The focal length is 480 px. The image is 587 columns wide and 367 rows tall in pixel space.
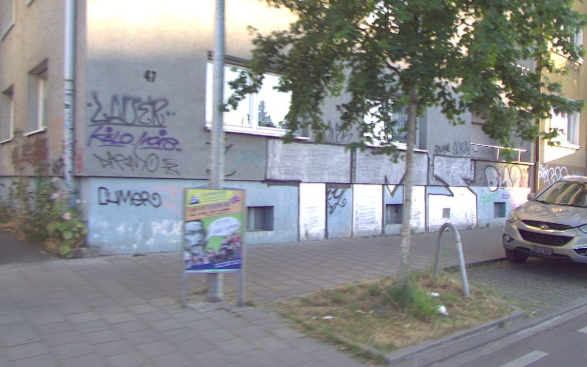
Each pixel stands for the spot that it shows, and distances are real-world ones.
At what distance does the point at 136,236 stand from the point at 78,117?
6.62 ft

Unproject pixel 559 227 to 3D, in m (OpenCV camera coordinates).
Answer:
(4.33, 0.70, 7.90)

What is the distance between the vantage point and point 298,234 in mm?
10140

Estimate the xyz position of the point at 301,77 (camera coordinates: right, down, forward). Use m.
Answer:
(0.10, -1.30, 6.20)

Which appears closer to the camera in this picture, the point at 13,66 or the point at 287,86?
the point at 287,86

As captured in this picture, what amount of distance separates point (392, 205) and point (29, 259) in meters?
8.39

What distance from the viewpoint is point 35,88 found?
10.7 meters

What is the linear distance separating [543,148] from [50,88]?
52.2 ft

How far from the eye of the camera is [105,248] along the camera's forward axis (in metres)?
7.60

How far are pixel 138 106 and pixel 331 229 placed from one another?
4969mm

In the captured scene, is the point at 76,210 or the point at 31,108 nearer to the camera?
the point at 76,210

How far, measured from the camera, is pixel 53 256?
7269mm

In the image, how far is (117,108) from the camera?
24.9 feet

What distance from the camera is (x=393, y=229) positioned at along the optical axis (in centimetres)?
1208

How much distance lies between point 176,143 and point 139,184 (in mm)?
900

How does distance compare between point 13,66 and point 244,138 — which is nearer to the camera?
point 244,138

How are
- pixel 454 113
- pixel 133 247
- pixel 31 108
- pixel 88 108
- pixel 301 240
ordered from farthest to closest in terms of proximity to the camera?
pixel 31 108 → pixel 301 240 → pixel 133 247 → pixel 88 108 → pixel 454 113

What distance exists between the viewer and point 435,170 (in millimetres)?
13097

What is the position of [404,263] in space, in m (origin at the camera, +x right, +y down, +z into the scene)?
(1.79, 1.23, 7.80)

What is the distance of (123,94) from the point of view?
7683 mm

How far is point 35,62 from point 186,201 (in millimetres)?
6836

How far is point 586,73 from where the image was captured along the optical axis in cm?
1976

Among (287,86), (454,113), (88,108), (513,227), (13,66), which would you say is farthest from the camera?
(13,66)
